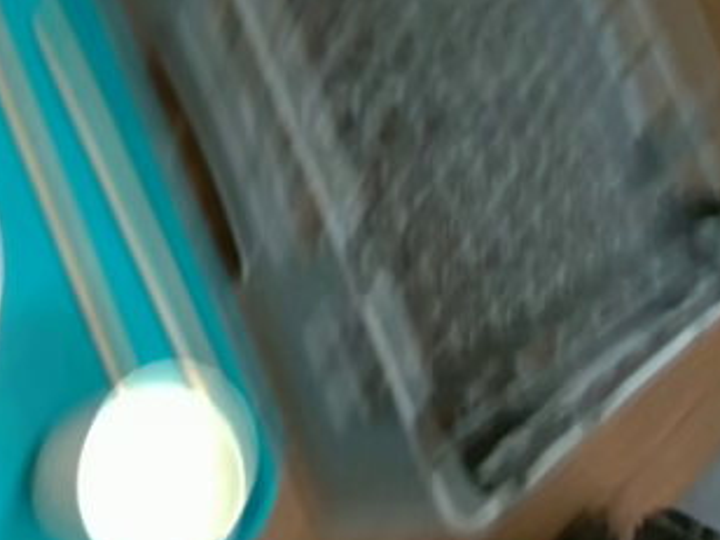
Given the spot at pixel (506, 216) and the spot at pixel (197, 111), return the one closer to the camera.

spot at pixel (197, 111)

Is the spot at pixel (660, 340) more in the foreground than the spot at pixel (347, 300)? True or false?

False.

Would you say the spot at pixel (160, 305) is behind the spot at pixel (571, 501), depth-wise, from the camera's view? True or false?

False.

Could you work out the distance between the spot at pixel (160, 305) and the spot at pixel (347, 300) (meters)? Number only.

0.105

